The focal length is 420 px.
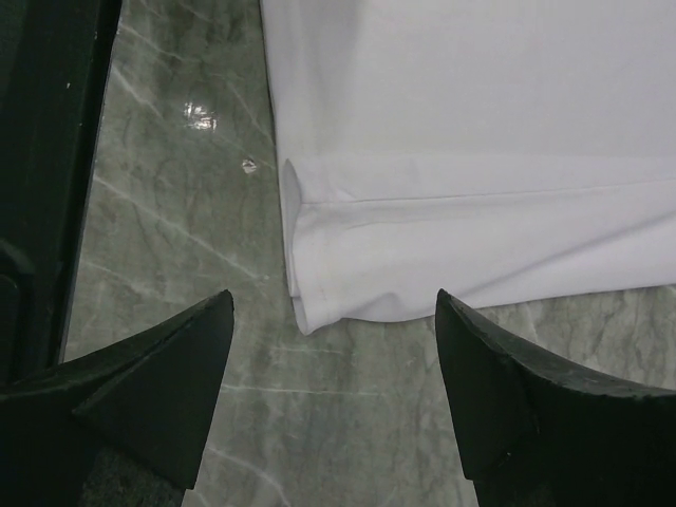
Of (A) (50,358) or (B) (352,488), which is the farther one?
(B) (352,488)

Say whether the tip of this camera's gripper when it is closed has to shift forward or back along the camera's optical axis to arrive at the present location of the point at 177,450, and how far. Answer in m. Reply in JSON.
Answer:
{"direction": "back", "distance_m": 0.047}

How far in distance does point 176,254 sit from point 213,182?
41mm

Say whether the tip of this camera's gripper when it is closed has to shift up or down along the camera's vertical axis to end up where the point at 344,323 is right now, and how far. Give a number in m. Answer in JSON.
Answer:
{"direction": "down", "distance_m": 0.021}

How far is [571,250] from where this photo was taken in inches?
9.56

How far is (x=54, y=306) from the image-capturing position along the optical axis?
0.201 m

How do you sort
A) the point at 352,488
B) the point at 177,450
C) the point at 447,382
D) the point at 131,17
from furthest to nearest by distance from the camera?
1. the point at 352,488
2. the point at 131,17
3. the point at 447,382
4. the point at 177,450

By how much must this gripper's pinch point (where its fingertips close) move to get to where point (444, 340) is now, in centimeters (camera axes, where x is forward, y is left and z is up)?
(-1.6, -3.7, -1.0)

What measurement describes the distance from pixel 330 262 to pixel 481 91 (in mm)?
125

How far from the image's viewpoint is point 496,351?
9.1 centimetres

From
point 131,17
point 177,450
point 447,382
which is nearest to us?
point 177,450

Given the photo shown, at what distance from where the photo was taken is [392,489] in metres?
0.235

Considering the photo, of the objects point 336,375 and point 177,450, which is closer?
point 177,450

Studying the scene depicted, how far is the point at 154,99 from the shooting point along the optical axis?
20.3cm

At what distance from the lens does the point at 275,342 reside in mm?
220

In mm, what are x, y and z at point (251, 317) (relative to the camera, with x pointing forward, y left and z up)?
(217, 49, -35)

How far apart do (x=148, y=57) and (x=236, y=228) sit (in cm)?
9.3

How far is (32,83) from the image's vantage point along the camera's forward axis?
19.2 cm

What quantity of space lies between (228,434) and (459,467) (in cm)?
13.4

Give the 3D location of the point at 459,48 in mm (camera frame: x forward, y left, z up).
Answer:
(224, -62, 110)

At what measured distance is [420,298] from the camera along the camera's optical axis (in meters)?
0.230

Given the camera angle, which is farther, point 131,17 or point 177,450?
point 131,17

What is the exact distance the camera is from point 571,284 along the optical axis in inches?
9.62

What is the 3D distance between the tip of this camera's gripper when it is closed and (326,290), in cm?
7.2

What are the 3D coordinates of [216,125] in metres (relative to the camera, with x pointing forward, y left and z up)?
(0.208, 0.065, 0.063)

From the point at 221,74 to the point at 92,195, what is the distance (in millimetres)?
87

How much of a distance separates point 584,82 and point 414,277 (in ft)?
0.492
